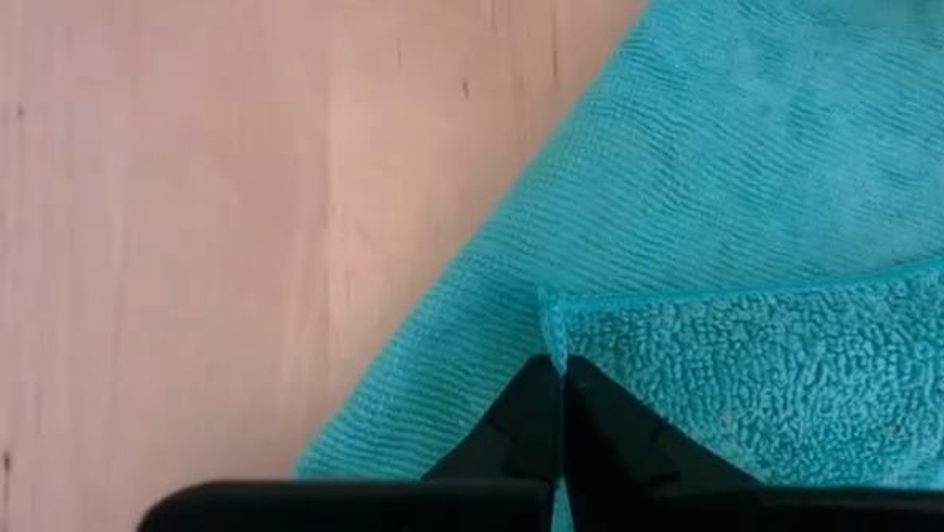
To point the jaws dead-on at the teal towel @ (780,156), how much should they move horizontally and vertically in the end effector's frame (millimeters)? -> right by 53 mm and up by 44 mm
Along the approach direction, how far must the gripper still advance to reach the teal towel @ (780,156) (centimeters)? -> 3.0 cm
